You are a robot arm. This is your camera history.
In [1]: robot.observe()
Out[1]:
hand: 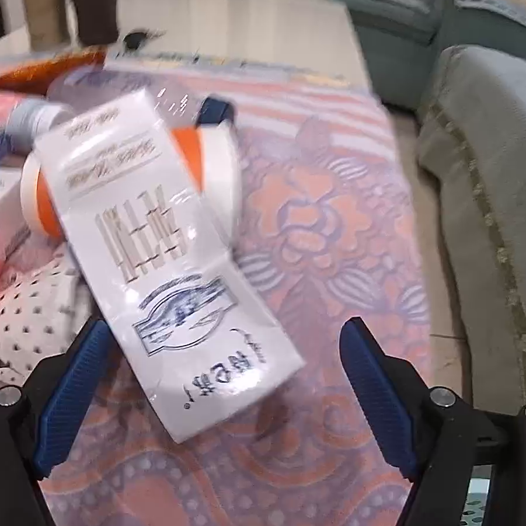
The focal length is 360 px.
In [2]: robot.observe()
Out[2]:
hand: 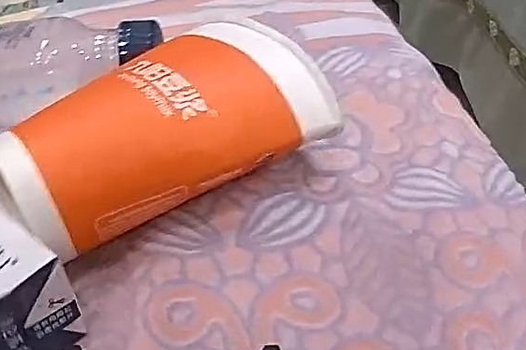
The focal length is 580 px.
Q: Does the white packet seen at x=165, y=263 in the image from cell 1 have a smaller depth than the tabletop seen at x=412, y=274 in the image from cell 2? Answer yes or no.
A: Yes.
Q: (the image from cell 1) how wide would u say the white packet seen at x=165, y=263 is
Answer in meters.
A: 0.051 m.
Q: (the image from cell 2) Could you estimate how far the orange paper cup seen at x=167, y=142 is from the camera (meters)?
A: 0.191 m.
